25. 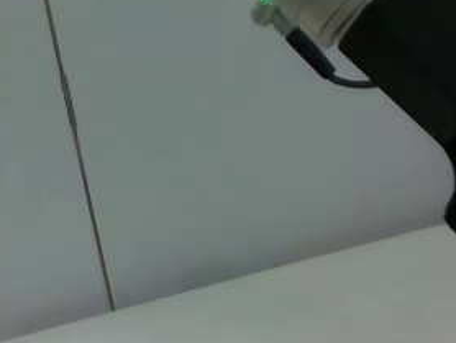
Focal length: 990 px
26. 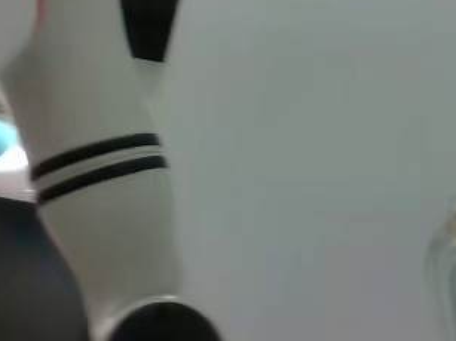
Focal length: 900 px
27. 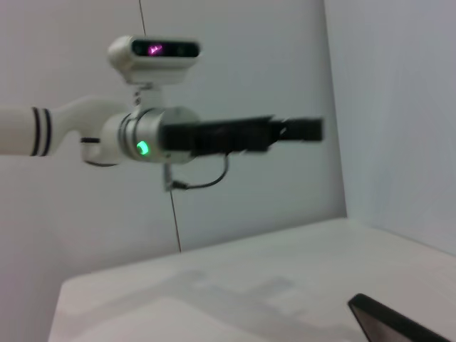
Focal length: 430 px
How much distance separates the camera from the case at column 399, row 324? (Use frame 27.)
The depth is 13.9 inches.
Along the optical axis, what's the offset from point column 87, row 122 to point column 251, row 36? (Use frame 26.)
It's 15.9 inches farther away.
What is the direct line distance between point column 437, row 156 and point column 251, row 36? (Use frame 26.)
Close to 8.2 inches.
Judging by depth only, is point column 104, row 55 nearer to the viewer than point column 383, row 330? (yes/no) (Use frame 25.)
No.
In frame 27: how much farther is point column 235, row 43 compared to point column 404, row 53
Depth difference is 5.8 inches.
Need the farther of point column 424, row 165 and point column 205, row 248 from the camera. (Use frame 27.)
Point column 205, row 248, by depth.
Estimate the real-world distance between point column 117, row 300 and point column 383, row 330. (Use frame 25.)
Just about 10.3 inches.
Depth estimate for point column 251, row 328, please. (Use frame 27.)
Looks like 21.3 inches.
